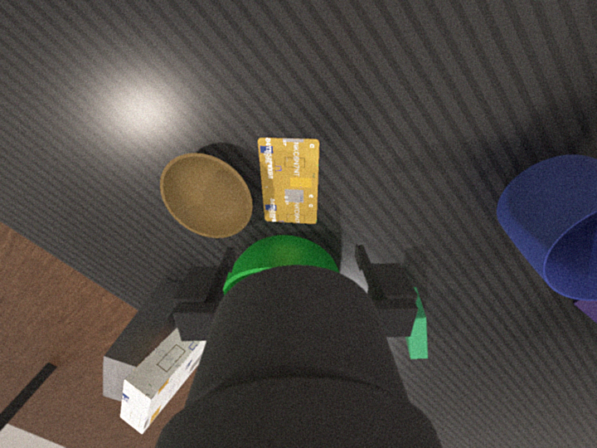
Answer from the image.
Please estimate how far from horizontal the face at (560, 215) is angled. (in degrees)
89

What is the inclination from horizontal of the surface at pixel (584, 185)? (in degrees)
88

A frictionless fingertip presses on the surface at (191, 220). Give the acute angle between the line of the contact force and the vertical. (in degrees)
53

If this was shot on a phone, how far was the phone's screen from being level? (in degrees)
34

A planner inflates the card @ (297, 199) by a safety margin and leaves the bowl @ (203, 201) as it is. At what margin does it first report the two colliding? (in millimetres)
15

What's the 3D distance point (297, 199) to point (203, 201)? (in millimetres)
96

